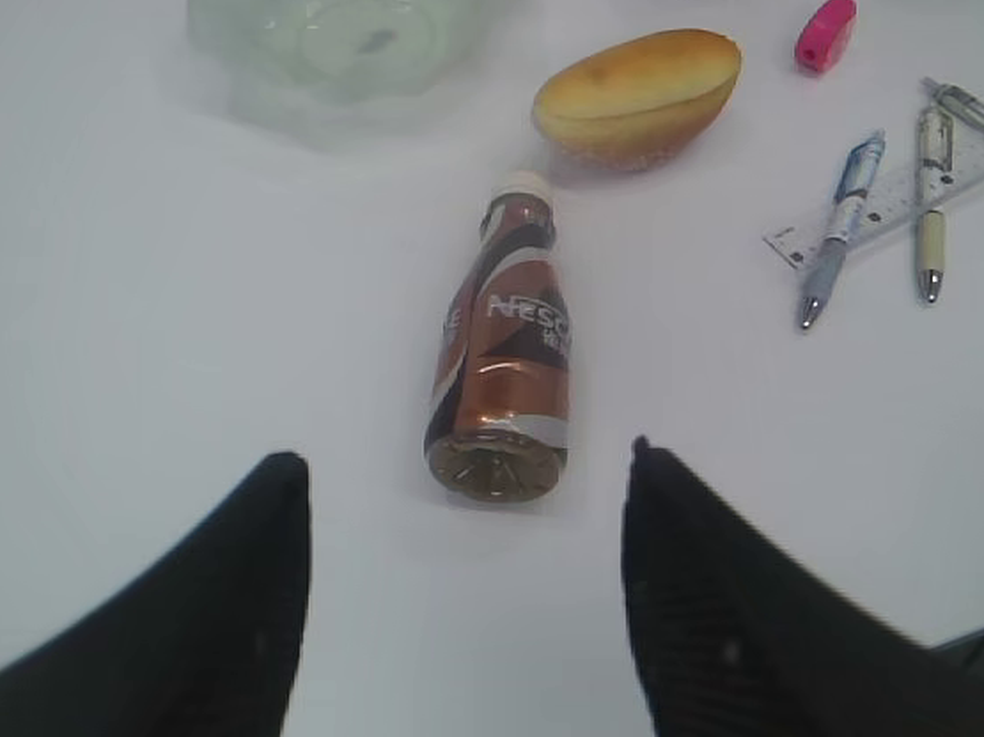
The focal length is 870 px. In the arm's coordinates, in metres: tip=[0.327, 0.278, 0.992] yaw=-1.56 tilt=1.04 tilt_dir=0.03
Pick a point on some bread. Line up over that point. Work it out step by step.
Bread: pixel (635, 100)
Going straight down, the gripper lands: below the image
Error right in the image ≈ 0.083 m
Error up in the image ≈ 0.300 m
Image right, in the arm's axes = (cos(yaw), sin(yaw)) = (cos(-1.56), sin(-1.56)) = (0.011, -1.000)
Image up, in the arm's axes = (-sin(yaw), cos(yaw)) = (1.000, 0.011)
Move = error right * image right + error up * image up = 0.083 * (0.011, -1.000) + 0.300 * (1.000, 0.011) = (0.301, -0.080) m
Target = tip + move = (0.327, 0.278) + (0.301, -0.080) = (0.628, 0.198) m
Length of the move = sqrt(0.301^2 + (-0.080)^2) = 0.311 m
Lined up before the move (within 0.02 m)? 0.311 >= 0.02, so no
